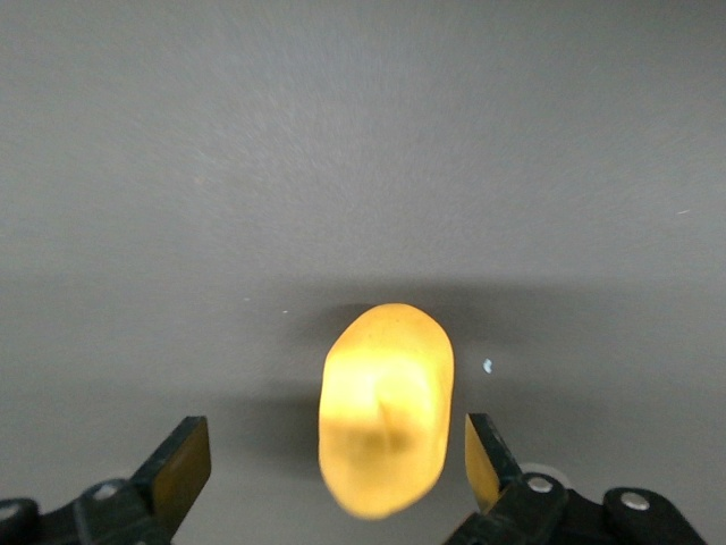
- What is the longest dimension of the potato? Tell me briefly.
- Estimated 9.0 cm.
- Please work out how wide the potato is. Tell me briefly.
- I'd put it at 5.4 cm.
- What's the camera depth reading for the potato? Tell me briefly.
- Close to 16.6 cm.
